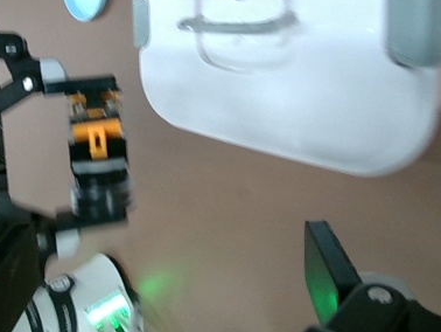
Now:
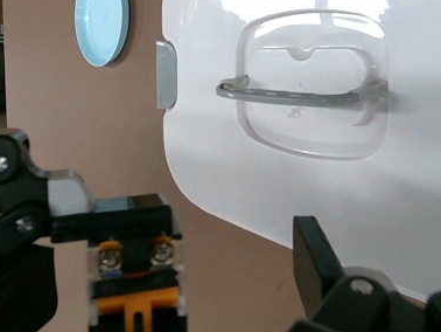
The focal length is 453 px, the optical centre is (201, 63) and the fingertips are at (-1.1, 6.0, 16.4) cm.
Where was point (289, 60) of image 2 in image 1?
[232, 1]
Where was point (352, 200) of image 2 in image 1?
[274, 101]
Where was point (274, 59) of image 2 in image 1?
[221, 0]
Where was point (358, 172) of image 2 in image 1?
[278, 80]
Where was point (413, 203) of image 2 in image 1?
[312, 98]
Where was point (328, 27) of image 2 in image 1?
out of view
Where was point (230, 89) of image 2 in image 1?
[190, 24]
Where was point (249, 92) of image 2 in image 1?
[204, 25]
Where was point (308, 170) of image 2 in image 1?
[245, 83]
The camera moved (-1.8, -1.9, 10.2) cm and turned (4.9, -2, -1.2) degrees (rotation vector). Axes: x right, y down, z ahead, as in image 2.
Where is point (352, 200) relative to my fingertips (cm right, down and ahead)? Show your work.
In image 1: (274, 101)
Lens distortion: small
Without the rotation = (274, 101) rotated by (-4.9, 2, 1.2) degrees = (290, 142)
Shift in x = 290 - 352 = -62 px
Pixels from centre = 290 - 201 = 89 px
Depth = (focal length * move right - pixels from centre * move ahead) / shift = (453 * (-1.8) - 89 * 10.2) / (-62) = (-815.4 - 907.8) / (-62) = -1723.2 / (-62) = 27.8 cm
Right of the camera = (x - centre x) * depth / focal length = (352 - 201) * 27.8 / 453 = 9.3 cm
Down from the camera = (y - centre y) * depth / focal length = (200 - 63) * 27.8 / 453 = 8.4 cm
Offset = (right, down, depth) - fingertips = (9.3, 8.4, 27.8) - (-1.1, 6.0, 16.4) = (10.4, 2.4, 11.4) cm
Between the fingers? no
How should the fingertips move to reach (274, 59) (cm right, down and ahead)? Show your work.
In image 1: (221, 0)
Lens distortion: small
Without the rotation = (221, 0) rotated by (-4.9, 2, 1.2) degrees = (238, 40)
Shift in x = 238 - 274 = -36 px
Pixels from centre = 238 - 201 = 37 px
Depth = (focal length * move right - pixels from centre * move ahead) / shift = (453 * (-1.8) - 37 * 10.2) / (-36) = (-815.4 - 377.4) / (-36) = -1192.8 / (-36) = 33.1 cm
Right of the camera = (x - centre x) * depth / focal length = (274 - 201) * 33.1 / 453 = 5.3 cm
Down from the camera = (y - centre y) * depth / focal length = (59 - 63) * 33.1 / 453 = -0.3 cm
Offset = (right, down, depth) - fingertips = (5.3, -0.3, 33.1) - (-1.1, 6.0, 16.4) = (6.4, -6.3, 16.7) cm
Between the fingers? no
